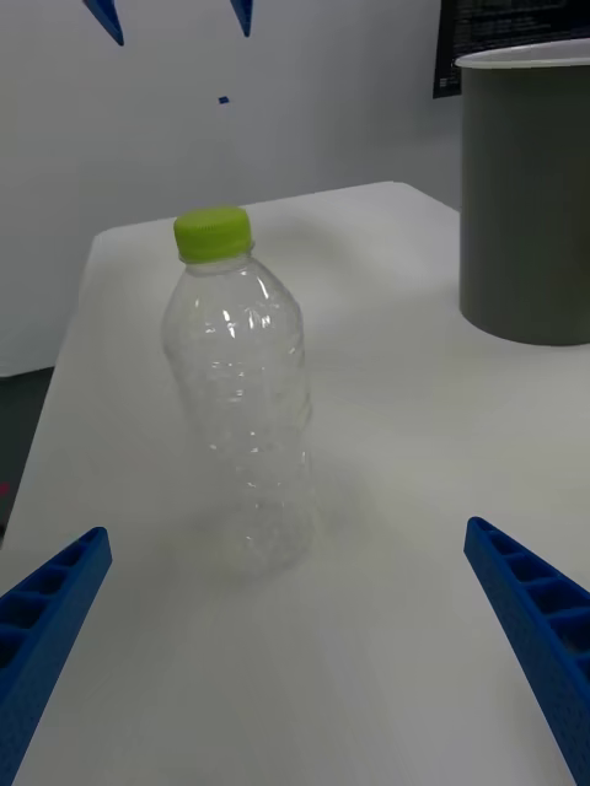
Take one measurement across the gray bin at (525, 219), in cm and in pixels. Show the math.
Real size: about 28.2 cm
Opposite edges: (523, 47), (523, 342)
Apparent size = 342 - 47 = 295 px
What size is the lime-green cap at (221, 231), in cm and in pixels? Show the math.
Real size: about 3.0 cm
Opposite edges: (176, 241), (249, 226)
Apparent size = sqrt((249 - 176)^2 + (241 - 226)^2) = 75 px
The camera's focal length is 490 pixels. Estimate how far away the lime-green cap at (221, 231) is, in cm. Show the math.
Depth = focal length * real size / apparent size = 490 * 3.0 / 75 = 19.6 cm
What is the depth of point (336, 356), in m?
0.48
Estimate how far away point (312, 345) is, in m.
0.50
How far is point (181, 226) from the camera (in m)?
0.19
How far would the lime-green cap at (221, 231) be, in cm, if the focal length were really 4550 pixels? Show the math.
Depth = focal length * real size / apparent size = 4550 * 3.0 / 75 = 182.0 cm
